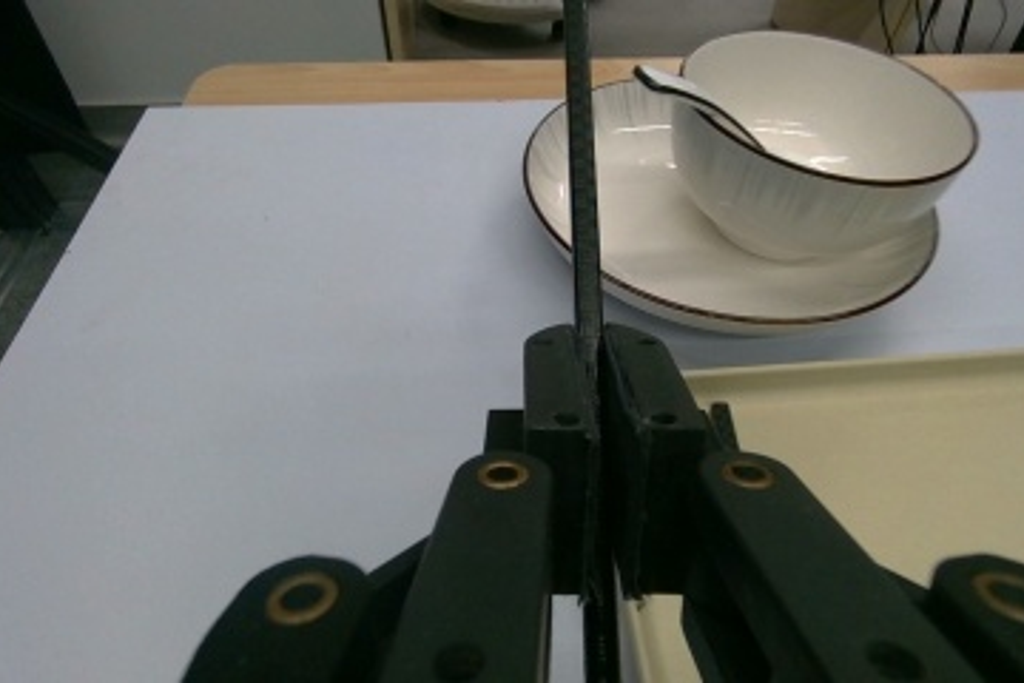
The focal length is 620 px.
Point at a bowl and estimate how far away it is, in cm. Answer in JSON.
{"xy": [866, 135], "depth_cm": 27.4}
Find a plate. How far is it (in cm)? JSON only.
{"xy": [678, 271], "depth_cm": 26.7}
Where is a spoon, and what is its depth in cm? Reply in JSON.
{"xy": [667, 83], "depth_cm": 20.7}
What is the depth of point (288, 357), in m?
0.24
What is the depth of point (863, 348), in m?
0.25
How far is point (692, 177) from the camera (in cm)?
24.8
